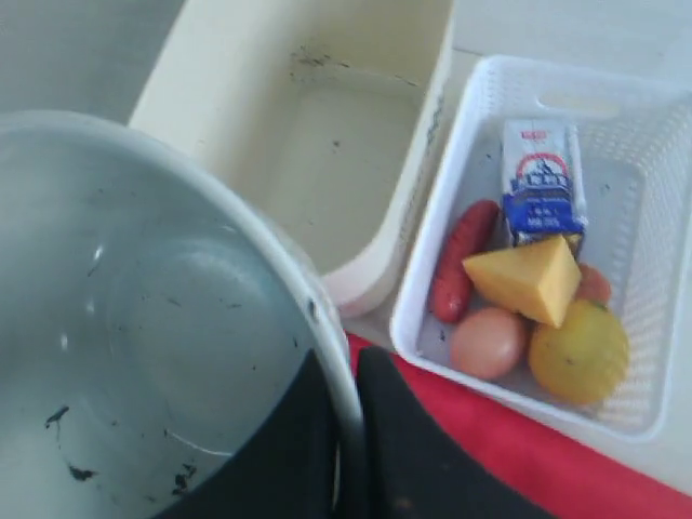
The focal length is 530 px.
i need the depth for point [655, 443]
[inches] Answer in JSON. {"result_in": 13.6}
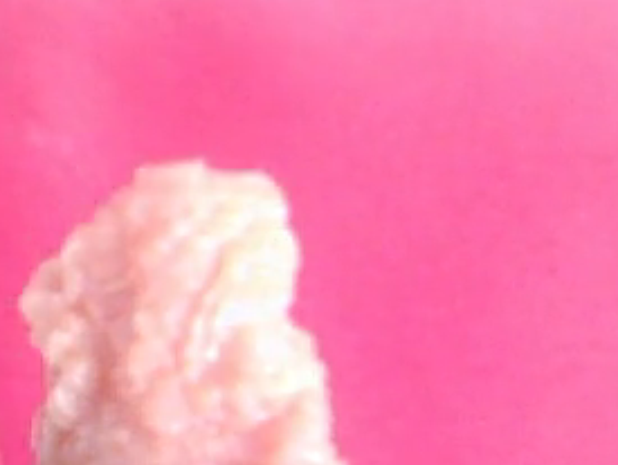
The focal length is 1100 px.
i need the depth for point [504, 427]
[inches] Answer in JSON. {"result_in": 7.0}
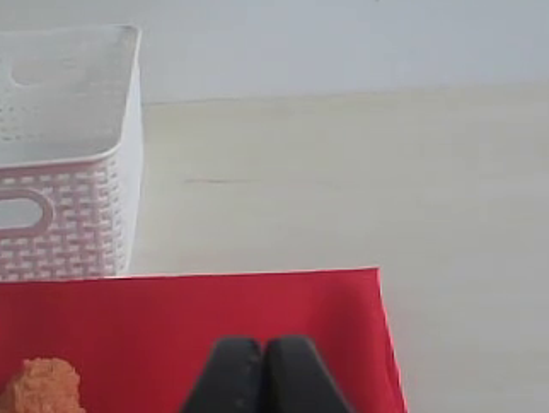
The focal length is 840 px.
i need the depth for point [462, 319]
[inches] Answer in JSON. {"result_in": 17.5}
